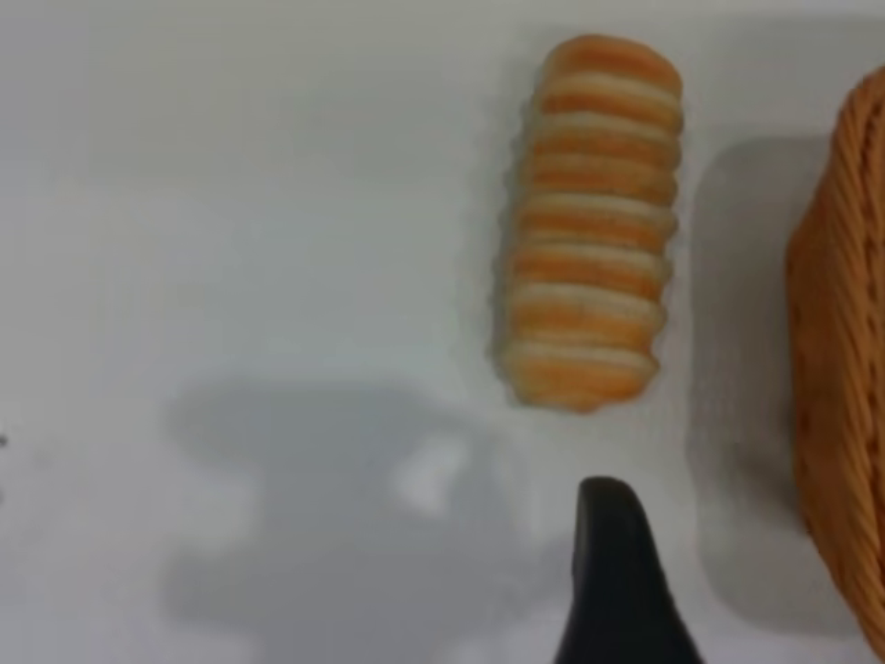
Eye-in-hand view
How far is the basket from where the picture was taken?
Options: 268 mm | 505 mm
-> 268 mm
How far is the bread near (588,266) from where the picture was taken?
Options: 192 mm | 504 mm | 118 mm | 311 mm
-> 311 mm
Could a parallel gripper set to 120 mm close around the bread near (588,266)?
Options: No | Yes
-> Yes
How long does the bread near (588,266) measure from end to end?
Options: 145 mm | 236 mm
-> 145 mm
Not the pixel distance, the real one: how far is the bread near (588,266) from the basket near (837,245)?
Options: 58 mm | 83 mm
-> 83 mm
